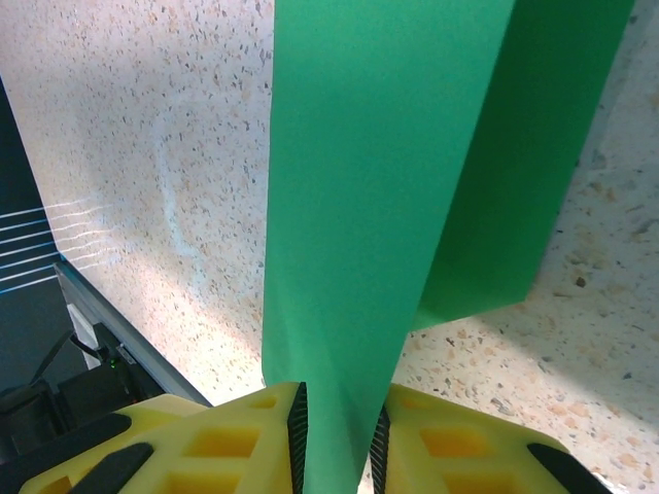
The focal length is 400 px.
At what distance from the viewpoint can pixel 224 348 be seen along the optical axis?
0.777ft

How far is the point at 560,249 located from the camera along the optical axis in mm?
87

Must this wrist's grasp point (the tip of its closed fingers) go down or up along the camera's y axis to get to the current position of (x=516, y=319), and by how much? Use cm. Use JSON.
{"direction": "up", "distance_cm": 1.8}

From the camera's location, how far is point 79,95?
0.948 feet

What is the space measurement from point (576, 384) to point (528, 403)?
15 millimetres

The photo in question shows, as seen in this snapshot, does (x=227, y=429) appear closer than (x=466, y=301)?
Yes

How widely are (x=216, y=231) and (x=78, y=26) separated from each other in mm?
173

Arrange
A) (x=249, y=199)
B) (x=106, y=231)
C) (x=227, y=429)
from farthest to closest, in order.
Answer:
(x=106, y=231) → (x=249, y=199) → (x=227, y=429)

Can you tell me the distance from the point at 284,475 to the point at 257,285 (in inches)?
5.02

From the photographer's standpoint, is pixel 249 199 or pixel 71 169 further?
pixel 71 169

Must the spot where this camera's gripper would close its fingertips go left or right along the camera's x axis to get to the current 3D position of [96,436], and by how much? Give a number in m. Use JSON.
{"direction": "left", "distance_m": 0.064}

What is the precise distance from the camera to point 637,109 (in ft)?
0.232

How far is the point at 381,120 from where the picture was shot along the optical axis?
0.071m

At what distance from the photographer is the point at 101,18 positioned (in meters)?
0.222

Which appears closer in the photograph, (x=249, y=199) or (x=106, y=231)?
(x=249, y=199)

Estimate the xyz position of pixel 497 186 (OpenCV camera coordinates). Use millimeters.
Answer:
(34, -13, 82)

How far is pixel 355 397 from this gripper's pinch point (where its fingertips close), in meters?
0.004

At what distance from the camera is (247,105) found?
0.151 meters

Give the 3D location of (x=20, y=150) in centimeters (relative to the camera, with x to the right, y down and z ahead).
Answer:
(-41.6, -13.4, 53.4)

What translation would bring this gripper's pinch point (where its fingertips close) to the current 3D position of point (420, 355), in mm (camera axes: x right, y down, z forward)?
(27, -2, 33)

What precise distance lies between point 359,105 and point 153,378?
38.7 centimetres

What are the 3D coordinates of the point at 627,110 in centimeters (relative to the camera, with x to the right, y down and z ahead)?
(5.3, -2.5, 7.2)

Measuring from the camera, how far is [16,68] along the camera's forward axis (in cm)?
40.9

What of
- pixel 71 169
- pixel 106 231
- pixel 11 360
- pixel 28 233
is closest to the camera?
pixel 106 231

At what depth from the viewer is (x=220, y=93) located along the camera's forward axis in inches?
6.32

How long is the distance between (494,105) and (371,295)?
0.044 meters
